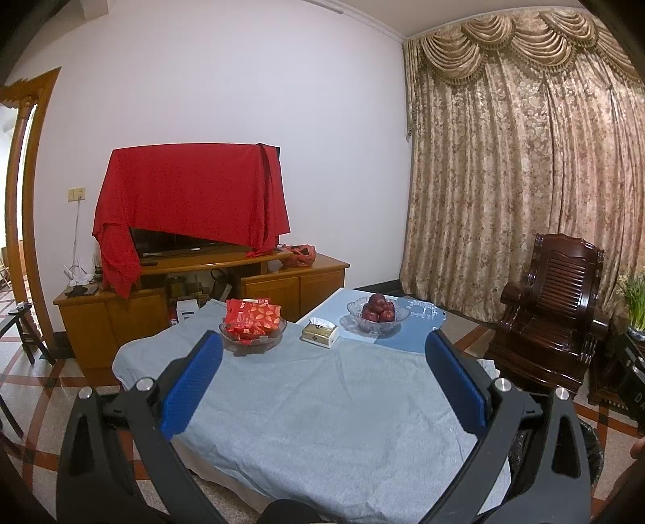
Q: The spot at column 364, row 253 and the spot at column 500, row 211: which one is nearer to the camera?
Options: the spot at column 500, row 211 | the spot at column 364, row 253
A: the spot at column 500, row 211
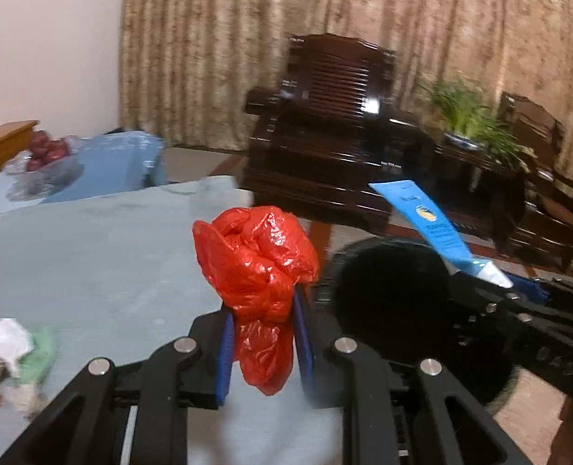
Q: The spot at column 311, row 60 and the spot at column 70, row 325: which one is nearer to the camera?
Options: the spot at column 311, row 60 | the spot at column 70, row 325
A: the spot at column 70, row 325
